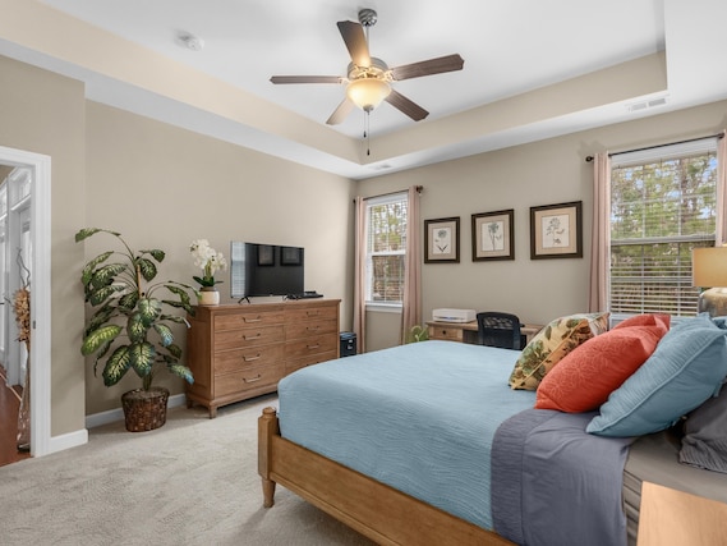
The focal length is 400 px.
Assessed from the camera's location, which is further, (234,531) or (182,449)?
(182,449)

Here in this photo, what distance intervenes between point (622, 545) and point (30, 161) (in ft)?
12.3

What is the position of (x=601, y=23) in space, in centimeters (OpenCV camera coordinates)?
(166, -175, 284)

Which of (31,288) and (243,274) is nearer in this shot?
(31,288)

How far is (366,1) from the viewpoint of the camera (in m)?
2.62

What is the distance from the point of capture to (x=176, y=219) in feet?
12.9

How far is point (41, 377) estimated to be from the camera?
2.83 metres

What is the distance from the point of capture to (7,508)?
7.14ft

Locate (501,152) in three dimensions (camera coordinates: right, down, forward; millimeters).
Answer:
(1566, -1364, 4594)

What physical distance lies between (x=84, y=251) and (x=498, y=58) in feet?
12.2

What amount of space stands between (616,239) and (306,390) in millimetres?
3434

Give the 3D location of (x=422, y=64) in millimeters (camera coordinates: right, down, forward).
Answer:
(364, -1294, 2506)

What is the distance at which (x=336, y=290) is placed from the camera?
224 inches

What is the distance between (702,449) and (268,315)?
3.45 meters

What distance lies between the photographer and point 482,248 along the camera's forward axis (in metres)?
4.72

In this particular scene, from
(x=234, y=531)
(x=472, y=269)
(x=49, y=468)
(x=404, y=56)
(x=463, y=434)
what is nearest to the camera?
(x=463, y=434)

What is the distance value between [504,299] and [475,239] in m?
0.77

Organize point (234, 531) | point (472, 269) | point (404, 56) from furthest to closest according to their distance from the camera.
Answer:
point (472, 269)
point (404, 56)
point (234, 531)

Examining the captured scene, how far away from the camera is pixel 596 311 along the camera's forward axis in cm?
381

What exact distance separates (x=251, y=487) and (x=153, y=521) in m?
0.53

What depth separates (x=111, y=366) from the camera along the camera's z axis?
9.93 ft

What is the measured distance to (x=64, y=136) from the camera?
9.61 ft

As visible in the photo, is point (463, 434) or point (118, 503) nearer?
point (463, 434)
